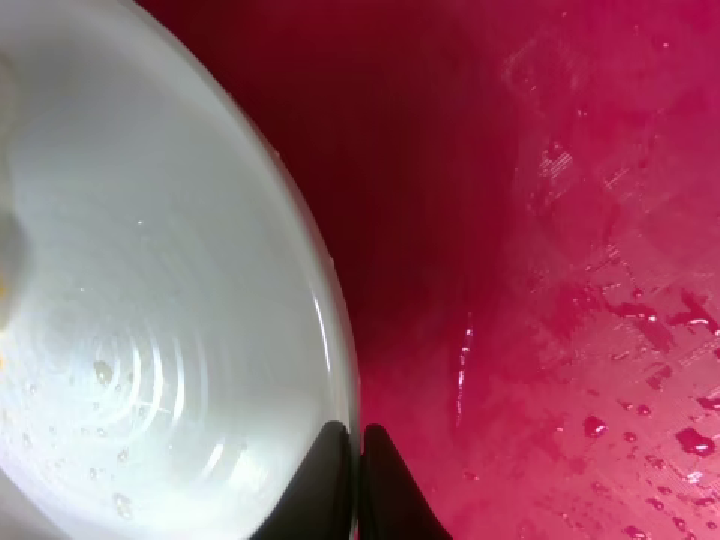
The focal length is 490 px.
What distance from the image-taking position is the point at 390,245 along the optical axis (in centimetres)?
10.5

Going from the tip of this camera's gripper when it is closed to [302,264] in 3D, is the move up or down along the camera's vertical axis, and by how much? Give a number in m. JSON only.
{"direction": "up", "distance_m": 0.036}

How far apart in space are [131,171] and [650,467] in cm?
12.9

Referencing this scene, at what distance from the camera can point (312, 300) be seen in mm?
104

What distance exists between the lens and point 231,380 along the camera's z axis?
0.12 metres

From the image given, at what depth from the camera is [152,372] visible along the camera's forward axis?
12.4cm

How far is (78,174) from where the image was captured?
0.12m

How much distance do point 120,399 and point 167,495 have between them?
0.03 m

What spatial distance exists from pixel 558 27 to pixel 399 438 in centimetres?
9.2

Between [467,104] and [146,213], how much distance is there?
0.07m

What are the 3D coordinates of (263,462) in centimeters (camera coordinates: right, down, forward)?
(-2.4, 4.7, 11.9)

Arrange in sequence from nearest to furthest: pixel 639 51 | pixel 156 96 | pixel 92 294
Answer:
pixel 639 51, pixel 156 96, pixel 92 294

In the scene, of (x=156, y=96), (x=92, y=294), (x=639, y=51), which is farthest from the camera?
(x=92, y=294)

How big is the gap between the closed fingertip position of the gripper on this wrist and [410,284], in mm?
36

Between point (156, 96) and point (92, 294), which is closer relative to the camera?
point (156, 96)

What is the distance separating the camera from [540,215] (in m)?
0.09

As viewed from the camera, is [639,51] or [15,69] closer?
[639,51]

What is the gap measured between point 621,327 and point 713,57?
4.9 cm

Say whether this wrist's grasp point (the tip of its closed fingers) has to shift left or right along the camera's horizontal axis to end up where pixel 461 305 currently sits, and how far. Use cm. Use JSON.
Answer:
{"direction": "right", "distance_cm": 2.3}

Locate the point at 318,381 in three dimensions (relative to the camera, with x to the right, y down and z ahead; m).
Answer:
(-0.009, 0.025, 0.108)

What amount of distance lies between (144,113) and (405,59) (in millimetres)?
58

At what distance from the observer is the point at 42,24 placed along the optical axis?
110 mm

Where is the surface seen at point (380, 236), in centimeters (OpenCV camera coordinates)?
(0.4, -0.7, 10.5)

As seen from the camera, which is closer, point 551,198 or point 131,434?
point 551,198

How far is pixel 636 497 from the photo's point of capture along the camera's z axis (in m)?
0.10

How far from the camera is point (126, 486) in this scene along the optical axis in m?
0.14

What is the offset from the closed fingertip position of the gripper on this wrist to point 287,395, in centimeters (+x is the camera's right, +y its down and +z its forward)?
(-1.5, -0.6, 1.6)
